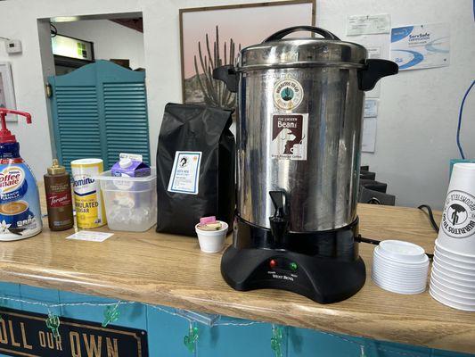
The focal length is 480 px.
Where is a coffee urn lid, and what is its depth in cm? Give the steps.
Pixel: (302, 52)
Edges: (240, 53), (365, 49)
Apparent size = √((365 − 240)² + (53 − 49)²) = 125 px
True size ≈ 22.3 cm
Depth = focal length × true size ÷ apparent size = 480 × 22.3 ÷ 125 = 85.6 cm
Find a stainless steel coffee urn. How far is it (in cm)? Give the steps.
Pixel: (299, 162)
Edges: (294, 291), (305, 26)
Apparent size = √((305 − 294)² + (291 − 26)²) = 265 px
True size ≈ 49.1 cm
Depth = focal length × true size ÷ apparent size = 480 × 49.1 ÷ 265 = 88.9 cm
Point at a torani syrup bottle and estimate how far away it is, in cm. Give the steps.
Pixel: (59, 197)
Edges: (55, 159), (61, 229)
Apparent size = √((61 − 55)² + (229 − 159)²) = 70 px
True size ≈ 16.9 cm
Depth = focal length × true size ÷ apparent size = 480 × 16.9 ÷ 70 = 115.9 cm
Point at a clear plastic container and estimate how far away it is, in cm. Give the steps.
Pixel: (129, 201)
Edges: (105, 171), (150, 227)
Apparent size = √((150 − 105)² + (227 − 171)²) = 72 px
True size ≈ 17.3 cm
Depth = focal length × true size ÷ apparent size = 480 × 17.3 ÷ 72 = 115.3 cm
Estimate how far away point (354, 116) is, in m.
0.893
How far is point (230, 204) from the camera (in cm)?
114.2
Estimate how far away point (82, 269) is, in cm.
96.9
